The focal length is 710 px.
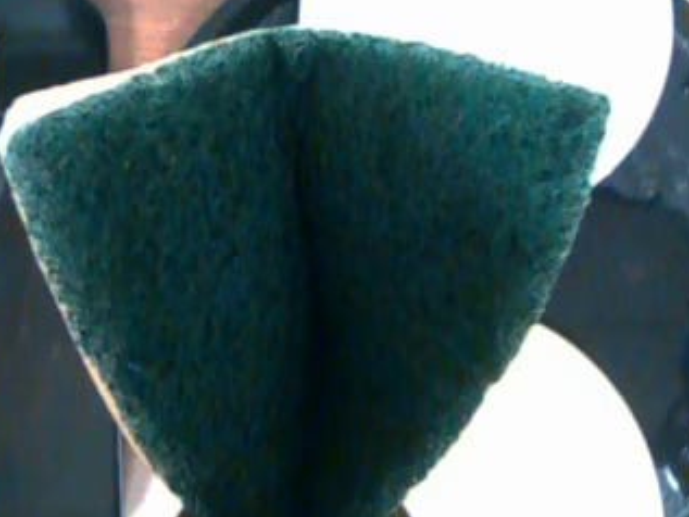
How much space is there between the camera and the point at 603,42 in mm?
366

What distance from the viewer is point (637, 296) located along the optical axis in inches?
14.82

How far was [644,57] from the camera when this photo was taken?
360mm

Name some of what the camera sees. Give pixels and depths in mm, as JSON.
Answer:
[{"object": "sponge", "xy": [307, 274], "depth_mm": 79}]

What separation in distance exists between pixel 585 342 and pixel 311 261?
0.32 metres

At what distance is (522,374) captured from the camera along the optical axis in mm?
352

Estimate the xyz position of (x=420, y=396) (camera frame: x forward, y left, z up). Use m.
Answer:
(0.074, -0.008, -0.014)

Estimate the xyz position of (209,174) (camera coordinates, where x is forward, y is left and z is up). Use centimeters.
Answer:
(7.1, 1.4, 0.9)

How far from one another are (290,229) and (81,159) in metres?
0.02

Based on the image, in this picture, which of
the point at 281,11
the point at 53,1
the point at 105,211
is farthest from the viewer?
the point at 281,11

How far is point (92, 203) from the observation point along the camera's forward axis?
0.07 metres

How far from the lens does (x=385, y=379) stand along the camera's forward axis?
0.07m

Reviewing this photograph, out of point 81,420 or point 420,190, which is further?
point 81,420

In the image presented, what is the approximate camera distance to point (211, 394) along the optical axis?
7.1 cm

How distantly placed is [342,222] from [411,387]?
0.062ft

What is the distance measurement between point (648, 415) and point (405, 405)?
1.108 feet

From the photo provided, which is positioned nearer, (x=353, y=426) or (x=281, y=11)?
(x=353, y=426)

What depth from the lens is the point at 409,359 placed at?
2.92 inches
